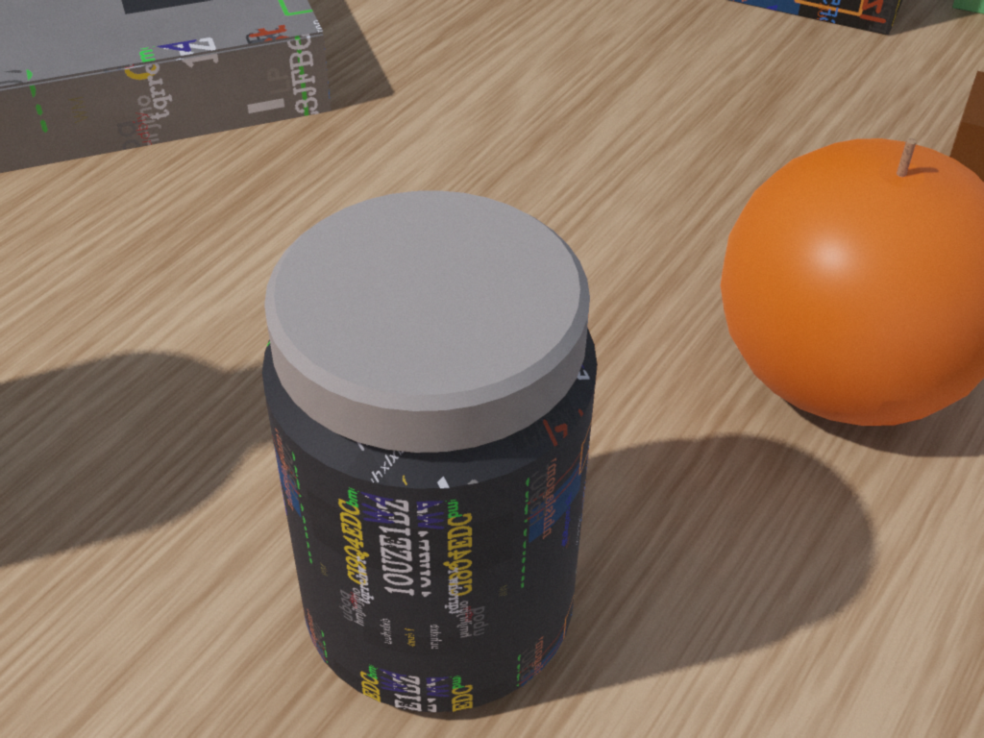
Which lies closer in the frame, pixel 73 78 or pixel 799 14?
pixel 73 78

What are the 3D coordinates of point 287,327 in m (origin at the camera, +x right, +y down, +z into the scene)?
(-0.037, -0.008, 0.224)

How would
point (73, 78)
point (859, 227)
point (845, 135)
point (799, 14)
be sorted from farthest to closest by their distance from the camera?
point (799, 14) → point (845, 135) → point (73, 78) → point (859, 227)

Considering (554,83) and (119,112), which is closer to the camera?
(119,112)

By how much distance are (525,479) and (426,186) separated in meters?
0.219

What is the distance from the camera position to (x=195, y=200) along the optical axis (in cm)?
42.3

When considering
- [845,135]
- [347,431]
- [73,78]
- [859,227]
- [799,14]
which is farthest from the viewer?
[799,14]

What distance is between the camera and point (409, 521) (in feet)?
0.756

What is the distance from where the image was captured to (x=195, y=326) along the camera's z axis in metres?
0.379

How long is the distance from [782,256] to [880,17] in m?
0.233

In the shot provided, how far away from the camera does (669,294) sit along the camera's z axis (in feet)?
1.284

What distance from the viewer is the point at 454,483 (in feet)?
0.733

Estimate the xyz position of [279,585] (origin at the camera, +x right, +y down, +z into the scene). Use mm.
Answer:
(-54, 55, 312)

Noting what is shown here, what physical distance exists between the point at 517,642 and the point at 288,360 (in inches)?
3.56

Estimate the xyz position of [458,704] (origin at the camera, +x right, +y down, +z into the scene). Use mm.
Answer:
(-8, 77, 280)

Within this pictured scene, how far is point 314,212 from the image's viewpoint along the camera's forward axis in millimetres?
419

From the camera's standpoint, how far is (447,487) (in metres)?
0.223

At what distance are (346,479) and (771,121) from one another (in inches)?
11.46

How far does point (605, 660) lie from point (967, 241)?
137mm

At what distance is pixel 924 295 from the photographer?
30.1 cm

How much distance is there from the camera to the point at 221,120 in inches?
17.65

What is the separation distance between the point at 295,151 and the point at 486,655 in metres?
0.236
